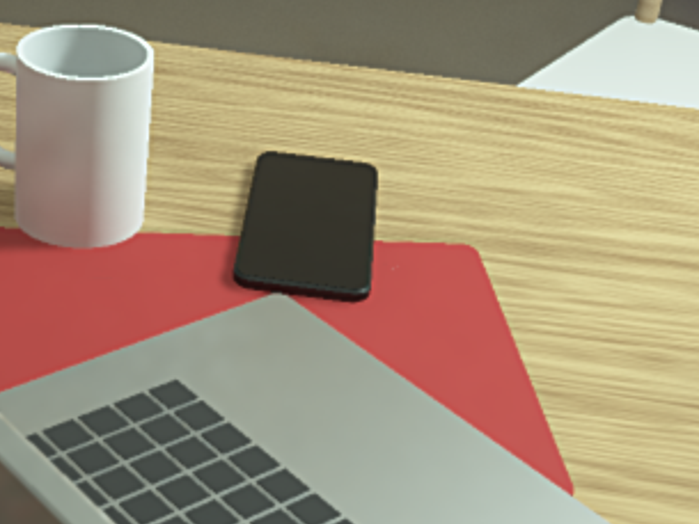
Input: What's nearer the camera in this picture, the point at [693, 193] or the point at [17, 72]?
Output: the point at [17, 72]
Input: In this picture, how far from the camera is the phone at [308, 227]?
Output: 844 millimeters
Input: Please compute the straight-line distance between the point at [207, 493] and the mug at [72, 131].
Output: 232 millimeters
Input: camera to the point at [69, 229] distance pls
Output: 805 millimeters
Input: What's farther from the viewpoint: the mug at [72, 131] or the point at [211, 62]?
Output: the point at [211, 62]
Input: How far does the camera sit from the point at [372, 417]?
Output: 695 millimeters
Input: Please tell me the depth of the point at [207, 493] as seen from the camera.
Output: 632 millimeters
